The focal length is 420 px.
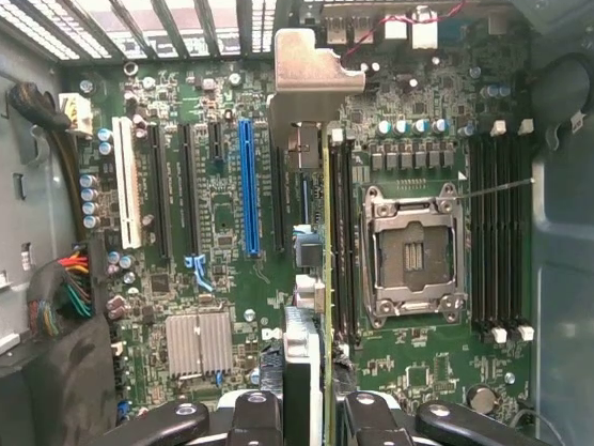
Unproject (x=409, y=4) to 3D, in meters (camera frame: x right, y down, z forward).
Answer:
(0.070, -0.135, 0.265)

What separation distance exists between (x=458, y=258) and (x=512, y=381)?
10.6 cm

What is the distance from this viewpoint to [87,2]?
0.199 meters

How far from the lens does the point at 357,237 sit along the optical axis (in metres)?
0.303

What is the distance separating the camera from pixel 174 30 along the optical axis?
0.239 m

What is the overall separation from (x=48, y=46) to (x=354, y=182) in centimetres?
20.9

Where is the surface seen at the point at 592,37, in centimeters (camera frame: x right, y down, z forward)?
(17.3, -10.8, 25.3)

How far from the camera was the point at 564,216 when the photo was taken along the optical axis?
28.8 centimetres

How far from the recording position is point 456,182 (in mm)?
309

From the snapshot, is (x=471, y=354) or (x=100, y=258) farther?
(x=471, y=354)

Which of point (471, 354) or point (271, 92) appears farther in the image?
point (471, 354)

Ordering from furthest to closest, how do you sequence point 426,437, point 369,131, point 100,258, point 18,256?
point 369,131 → point 100,258 → point 18,256 → point 426,437

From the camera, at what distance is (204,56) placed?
0.924ft

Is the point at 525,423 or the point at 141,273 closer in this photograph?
the point at 141,273

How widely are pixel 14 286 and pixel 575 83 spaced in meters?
0.348

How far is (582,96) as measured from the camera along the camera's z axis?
266mm

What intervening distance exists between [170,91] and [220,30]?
0.062m

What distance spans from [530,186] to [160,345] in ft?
0.962

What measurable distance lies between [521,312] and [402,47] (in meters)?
0.211

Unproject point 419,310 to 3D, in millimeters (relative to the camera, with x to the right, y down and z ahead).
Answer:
(89, 64, 307)

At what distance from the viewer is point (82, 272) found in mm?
262

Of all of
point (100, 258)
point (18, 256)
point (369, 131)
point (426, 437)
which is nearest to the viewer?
point (426, 437)

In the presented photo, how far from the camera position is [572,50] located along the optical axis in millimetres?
268
